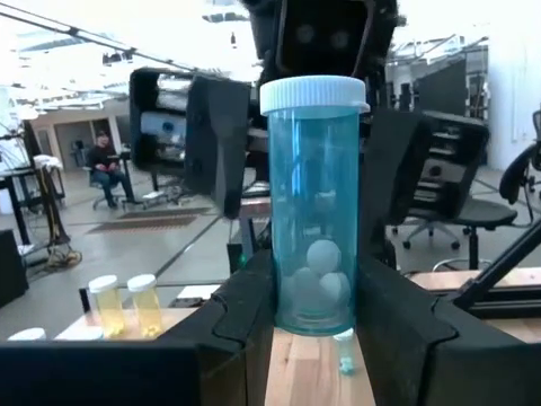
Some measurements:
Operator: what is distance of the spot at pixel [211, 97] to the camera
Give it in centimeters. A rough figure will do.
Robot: ~17 cm.
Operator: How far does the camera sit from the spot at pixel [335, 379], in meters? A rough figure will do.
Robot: ~0.48 m.
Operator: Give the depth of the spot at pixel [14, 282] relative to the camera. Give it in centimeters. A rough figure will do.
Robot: ~292 cm.
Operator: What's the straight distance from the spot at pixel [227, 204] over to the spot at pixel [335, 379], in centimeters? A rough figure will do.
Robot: ~41 cm.
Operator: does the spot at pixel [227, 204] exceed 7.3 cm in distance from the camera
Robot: Yes.
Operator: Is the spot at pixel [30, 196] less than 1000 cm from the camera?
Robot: Yes.
